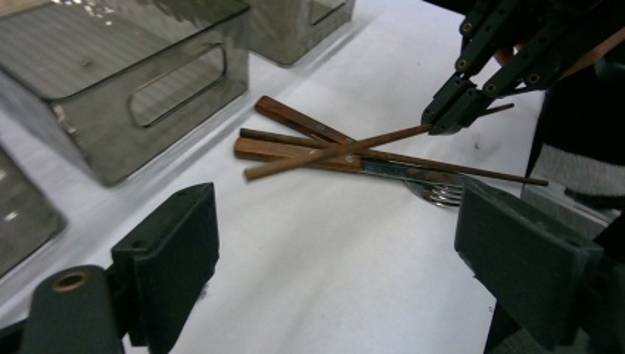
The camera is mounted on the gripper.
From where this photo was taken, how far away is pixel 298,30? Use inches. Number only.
11.9
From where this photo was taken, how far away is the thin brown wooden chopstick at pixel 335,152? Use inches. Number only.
9.7
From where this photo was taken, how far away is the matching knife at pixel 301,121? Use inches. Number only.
10.5
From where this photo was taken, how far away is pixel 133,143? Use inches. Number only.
8.3
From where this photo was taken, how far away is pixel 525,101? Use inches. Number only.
13.6
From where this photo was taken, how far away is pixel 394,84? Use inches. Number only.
13.1
